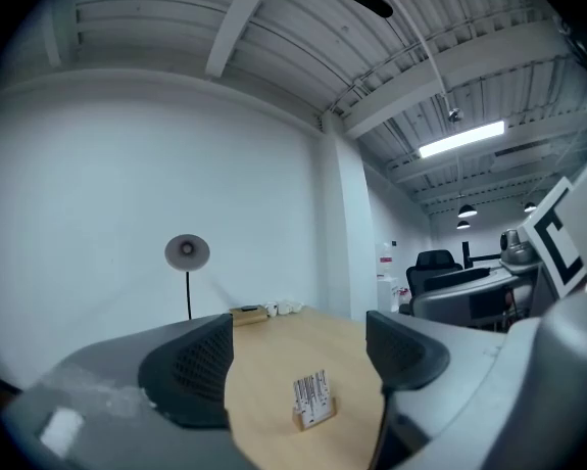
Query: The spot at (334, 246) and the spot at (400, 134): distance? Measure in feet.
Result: 6.9
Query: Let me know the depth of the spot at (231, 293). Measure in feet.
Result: 3.1
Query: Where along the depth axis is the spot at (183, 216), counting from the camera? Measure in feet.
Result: 2.7
